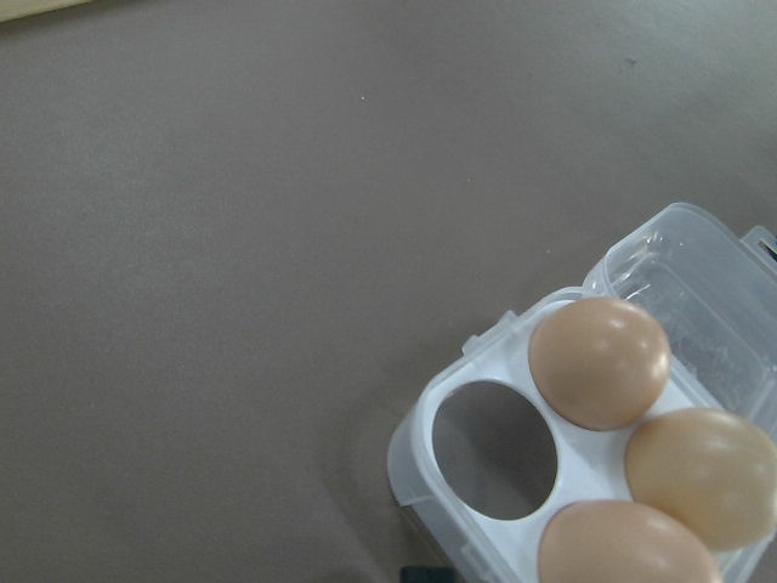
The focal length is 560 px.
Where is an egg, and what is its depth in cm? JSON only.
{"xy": [600, 355], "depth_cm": 16.7}
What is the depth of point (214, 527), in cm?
16.4
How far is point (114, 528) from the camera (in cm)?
15.7
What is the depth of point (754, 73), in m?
0.422
